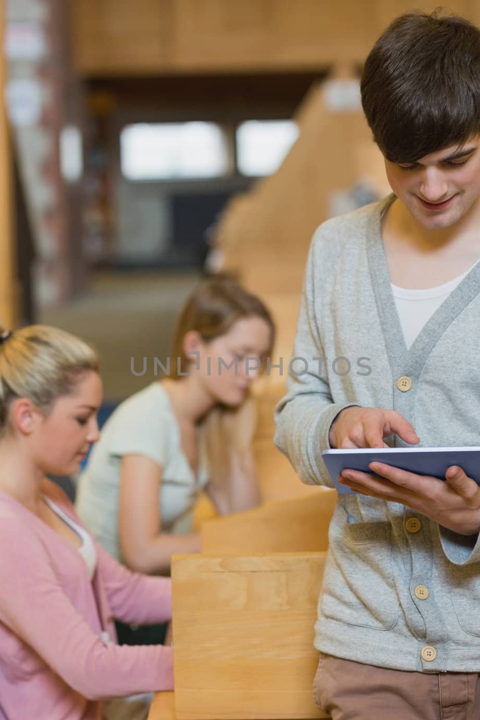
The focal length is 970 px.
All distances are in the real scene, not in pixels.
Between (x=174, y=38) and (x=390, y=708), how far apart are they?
9285 mm

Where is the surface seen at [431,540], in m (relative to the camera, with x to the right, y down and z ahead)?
(0.23, 0.22, 1.17)

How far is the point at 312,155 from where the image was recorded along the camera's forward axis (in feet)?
20.6

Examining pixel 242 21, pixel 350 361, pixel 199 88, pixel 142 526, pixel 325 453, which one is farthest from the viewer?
pixel 199 88

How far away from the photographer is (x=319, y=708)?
1.31 meters

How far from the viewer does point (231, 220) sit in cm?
731

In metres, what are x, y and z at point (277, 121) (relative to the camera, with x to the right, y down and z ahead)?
(0.63, -3.98, 16.23)

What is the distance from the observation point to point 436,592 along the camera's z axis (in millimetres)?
1162

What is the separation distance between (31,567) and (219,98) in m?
13.6

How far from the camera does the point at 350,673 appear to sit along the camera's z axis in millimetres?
1202

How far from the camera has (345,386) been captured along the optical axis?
4.12ft

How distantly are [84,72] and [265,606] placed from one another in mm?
9286

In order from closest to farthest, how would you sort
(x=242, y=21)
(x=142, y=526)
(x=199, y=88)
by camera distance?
1. (x=142, y=526)
2. (x=242, y=21)
3. (x=199, y=88)

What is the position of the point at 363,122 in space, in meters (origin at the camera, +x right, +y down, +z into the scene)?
(0.75, -1.44, 5.91)

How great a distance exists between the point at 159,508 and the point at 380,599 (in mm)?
1031

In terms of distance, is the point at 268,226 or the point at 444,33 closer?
the point at 444,33

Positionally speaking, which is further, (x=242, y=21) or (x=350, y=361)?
(x=242, y=21)

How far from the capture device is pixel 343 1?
9.55 metres

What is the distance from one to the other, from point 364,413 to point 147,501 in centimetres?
103

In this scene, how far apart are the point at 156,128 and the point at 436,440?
16178mm

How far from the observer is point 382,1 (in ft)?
31.4

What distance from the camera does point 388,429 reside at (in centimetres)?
109

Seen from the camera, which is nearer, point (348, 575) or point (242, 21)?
point (348, 575)
